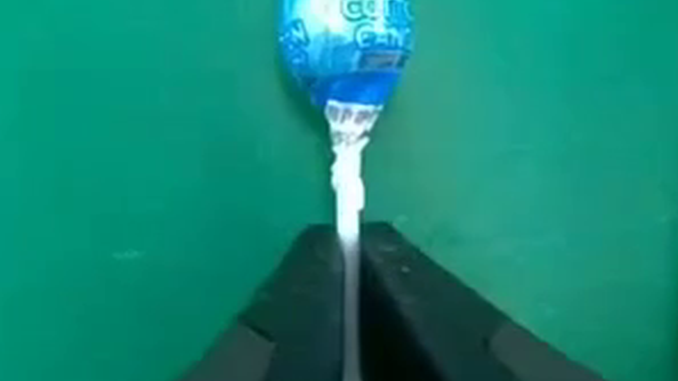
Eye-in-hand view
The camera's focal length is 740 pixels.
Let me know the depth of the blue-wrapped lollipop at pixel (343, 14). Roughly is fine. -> ~92 mm
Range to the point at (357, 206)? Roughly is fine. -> ~101 mm
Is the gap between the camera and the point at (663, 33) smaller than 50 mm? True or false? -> false
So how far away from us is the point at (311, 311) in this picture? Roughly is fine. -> ~77 mm
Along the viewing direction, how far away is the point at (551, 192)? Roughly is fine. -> ~105 mm
